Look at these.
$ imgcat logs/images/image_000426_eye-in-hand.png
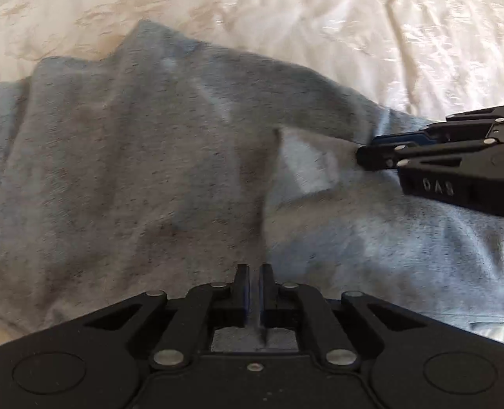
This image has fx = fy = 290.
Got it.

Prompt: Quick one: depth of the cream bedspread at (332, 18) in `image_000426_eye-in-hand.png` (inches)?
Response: 12.1

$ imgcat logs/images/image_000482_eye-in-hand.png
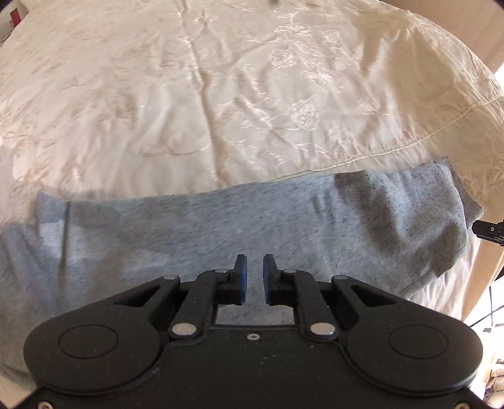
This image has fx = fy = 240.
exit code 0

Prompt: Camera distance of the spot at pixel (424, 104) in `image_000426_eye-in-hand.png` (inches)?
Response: 11.9

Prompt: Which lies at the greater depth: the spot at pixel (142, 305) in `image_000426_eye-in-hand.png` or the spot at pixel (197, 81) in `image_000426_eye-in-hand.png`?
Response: spot at pixel (197, 81) in `image_000426_eye-in-hand.png`

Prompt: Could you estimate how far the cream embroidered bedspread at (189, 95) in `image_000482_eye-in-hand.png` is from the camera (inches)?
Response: 11.6

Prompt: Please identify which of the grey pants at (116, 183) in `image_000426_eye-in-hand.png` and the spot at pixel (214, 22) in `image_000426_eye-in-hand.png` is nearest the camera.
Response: grey pants at (116, 183) in `image_000426_eye-in-hand.png`

